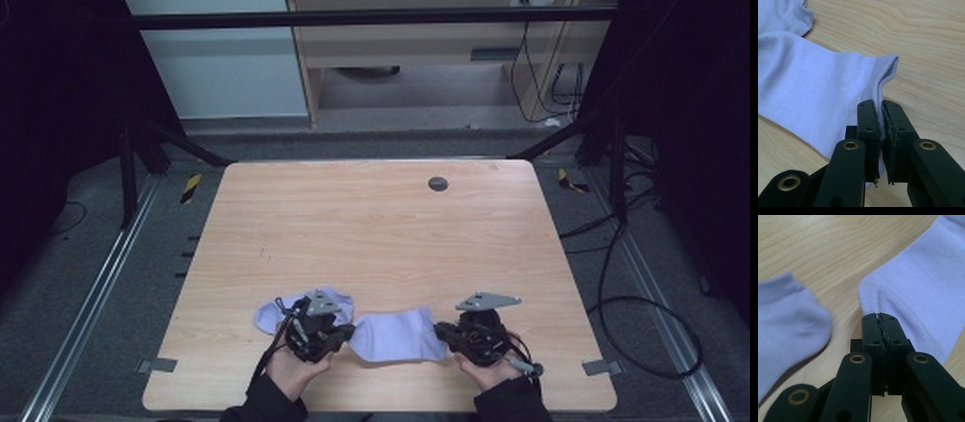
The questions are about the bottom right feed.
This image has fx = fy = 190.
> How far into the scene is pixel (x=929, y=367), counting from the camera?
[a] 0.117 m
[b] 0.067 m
b
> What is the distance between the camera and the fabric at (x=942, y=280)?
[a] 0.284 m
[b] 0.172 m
b
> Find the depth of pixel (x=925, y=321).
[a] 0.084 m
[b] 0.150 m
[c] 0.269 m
b
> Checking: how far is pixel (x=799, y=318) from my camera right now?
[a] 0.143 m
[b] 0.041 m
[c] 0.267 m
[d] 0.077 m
a
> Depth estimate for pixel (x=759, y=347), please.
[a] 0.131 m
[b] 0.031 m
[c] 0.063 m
a
